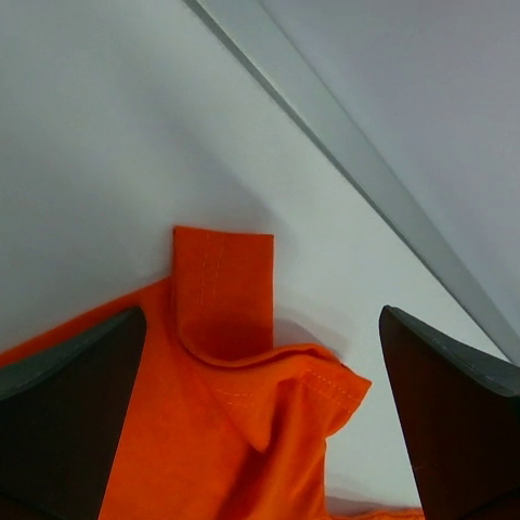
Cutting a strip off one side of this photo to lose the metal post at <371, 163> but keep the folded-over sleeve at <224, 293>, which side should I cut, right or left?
right
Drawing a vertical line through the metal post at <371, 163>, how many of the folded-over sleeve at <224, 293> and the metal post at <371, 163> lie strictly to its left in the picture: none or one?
one
